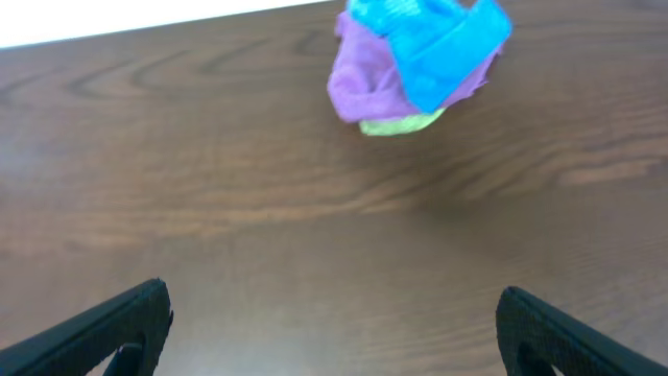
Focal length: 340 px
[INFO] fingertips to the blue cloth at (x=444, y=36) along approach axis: 30.7 centimeters
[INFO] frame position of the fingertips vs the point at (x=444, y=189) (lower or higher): lower
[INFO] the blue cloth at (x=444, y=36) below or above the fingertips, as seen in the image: above
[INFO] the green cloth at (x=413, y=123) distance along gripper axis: 32.7 centimeters
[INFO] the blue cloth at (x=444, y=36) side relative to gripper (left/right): right
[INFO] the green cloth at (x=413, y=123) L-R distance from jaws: 9.6 centimeters to the right
